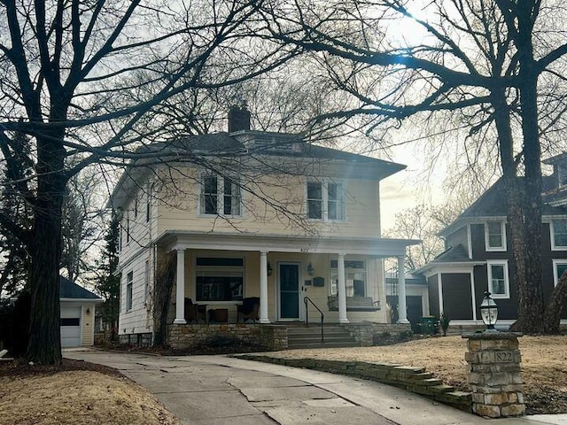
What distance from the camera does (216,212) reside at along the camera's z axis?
10234 millimetres

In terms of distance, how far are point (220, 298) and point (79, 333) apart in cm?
1592

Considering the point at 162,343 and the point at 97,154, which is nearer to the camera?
the point at 97,154

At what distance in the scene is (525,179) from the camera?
50.9ft

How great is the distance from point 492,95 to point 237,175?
834 cm

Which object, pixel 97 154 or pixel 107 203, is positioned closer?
pixel 97 154

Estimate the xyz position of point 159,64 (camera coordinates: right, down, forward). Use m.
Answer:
(-2.06, -2.45, 10.00)

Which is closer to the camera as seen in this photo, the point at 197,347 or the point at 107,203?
the point at 107,203

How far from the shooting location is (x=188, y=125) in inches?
392

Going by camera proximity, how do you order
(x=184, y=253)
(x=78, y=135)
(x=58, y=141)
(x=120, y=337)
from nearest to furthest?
(x=58, y=141) < (x=78, y=135) < (x=184, y=253) < (x=120, y=337)

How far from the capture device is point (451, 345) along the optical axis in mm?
13195

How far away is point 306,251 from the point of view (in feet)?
61.3

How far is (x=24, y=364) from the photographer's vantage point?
34.6ft

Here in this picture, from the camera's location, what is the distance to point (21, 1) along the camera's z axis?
32.8 feet

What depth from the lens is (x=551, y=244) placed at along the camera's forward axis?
2848 cm

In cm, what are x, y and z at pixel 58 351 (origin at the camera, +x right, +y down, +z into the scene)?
(-404, 250, 1091)

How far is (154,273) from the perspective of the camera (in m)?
20.0

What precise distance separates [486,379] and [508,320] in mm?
21697

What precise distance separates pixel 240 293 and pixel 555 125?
1082cm

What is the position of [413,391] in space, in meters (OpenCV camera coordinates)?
(1.86, 2.58, 8.70)

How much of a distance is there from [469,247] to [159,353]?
17.6 meters

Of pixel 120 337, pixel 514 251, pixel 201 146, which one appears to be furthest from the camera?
pixel 120 337

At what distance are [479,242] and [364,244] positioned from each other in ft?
36.0
